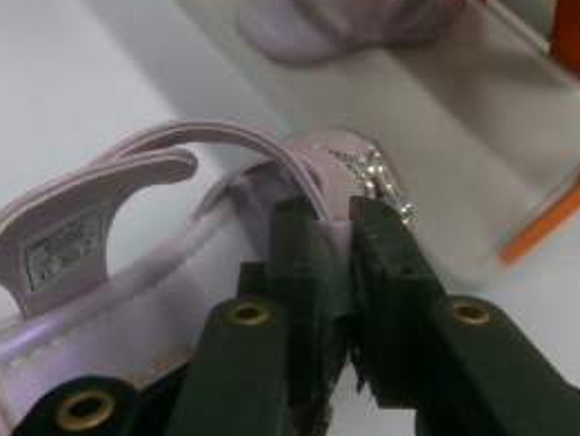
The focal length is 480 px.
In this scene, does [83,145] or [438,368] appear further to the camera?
[83,145]

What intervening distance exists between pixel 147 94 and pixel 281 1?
92mm

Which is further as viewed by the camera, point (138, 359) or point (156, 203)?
point (156, 203)

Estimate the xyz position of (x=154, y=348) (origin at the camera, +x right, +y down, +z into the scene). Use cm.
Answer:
(-4.0, 3.8, 14.3)

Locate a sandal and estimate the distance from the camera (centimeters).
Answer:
[81,259], 13.1 centimeters

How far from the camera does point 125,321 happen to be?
14.7cm

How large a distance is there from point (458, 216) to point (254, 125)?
0.110m

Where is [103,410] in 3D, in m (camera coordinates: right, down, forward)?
(-0.022, 0.023, 0.057)

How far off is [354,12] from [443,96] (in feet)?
0.316

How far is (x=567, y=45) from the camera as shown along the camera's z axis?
370 mm

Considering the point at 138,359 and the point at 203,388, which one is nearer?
the point at 203,388

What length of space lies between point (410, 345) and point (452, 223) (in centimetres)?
17.0

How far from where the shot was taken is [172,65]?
23.9cm

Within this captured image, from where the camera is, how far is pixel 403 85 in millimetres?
286

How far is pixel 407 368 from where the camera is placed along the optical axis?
78mm

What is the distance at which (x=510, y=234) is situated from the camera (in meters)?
0.243

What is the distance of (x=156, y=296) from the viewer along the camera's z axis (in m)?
0.161

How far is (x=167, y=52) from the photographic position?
0.243m
